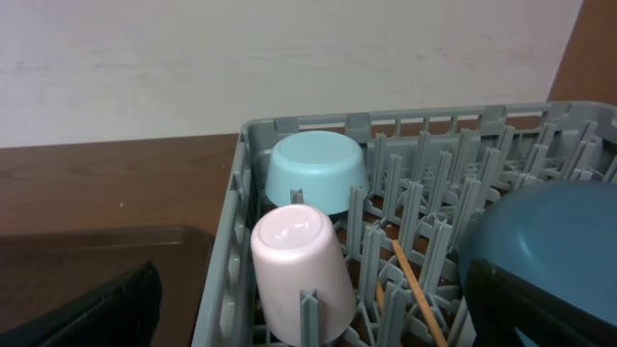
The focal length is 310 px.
Q: Work out how much the end effector should move sideways and vertically to point at the wooden chopstick near (425,308). (Unit: m)
A: Right by 0.096 meters, then down by 0.133 meters
Q: The pink cup near (299,260) closer than 0.046 meters to the fingertips? True or false?
A: False
Q: Forward gap along the gripper's pointing direction between gripper tips and the wooden chopstick near (425,308) in m?
A: Approximately 0.111 meters
